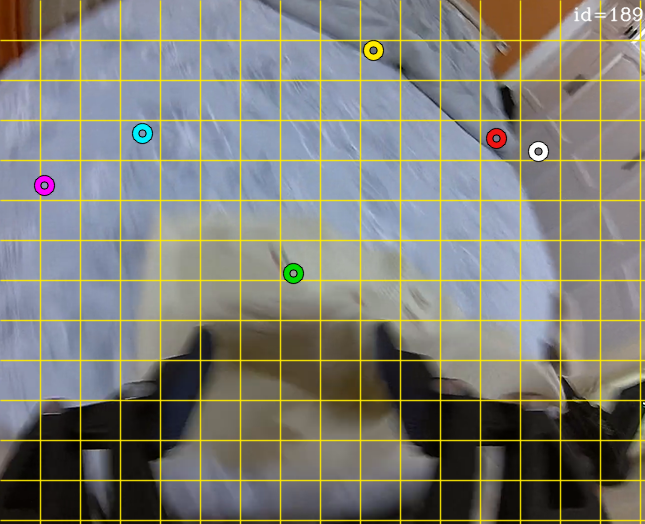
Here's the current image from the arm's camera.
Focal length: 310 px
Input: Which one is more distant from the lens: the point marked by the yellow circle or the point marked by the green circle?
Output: the point marked by the yellow circle
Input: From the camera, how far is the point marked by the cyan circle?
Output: 33.0 centimeters
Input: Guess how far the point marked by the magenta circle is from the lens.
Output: 23.2 centimeters
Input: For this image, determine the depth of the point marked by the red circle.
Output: 114.3 centimeters
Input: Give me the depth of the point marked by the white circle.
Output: 174.0 centimeters
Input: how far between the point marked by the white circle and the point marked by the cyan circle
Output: 238.8 centimeters
